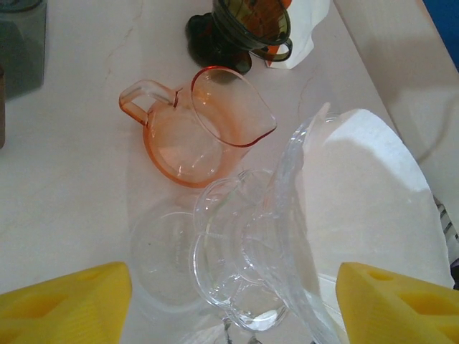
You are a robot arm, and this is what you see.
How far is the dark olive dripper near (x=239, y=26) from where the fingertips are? 26.4 centimetres in a straight line.
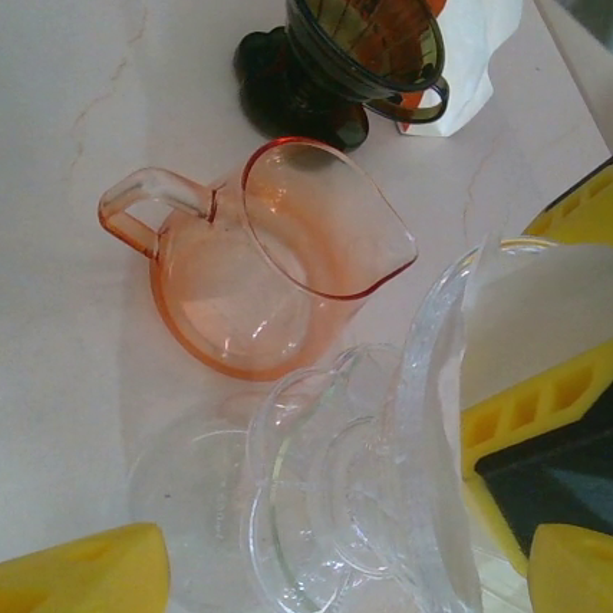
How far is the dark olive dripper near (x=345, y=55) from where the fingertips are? 26.1 centimetres in a straight line.
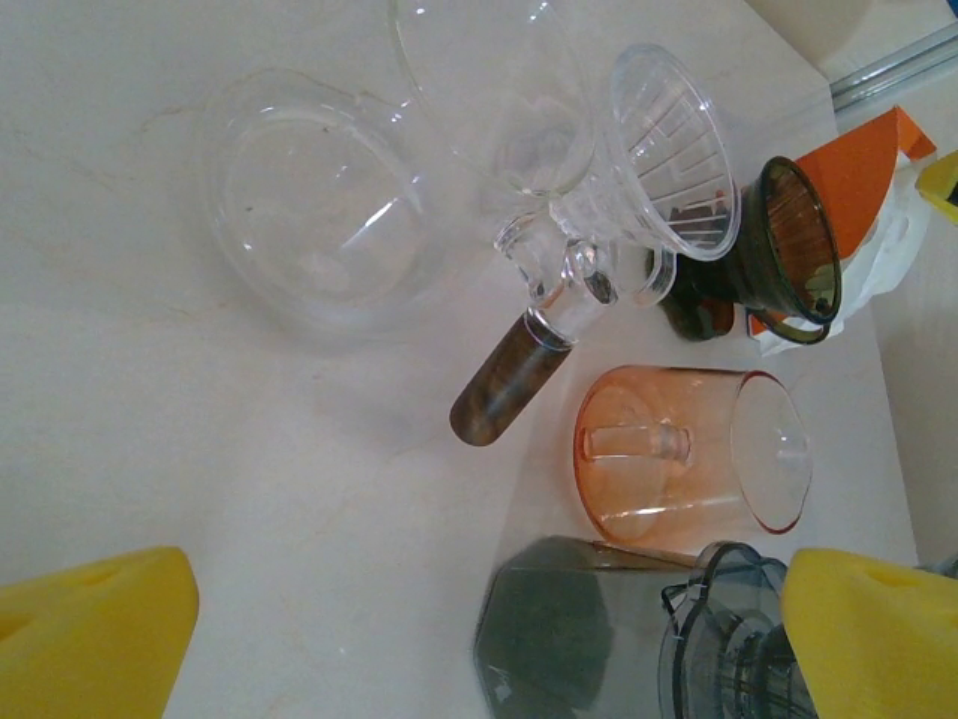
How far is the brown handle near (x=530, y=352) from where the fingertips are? 10.3 centimetres in a straight line.
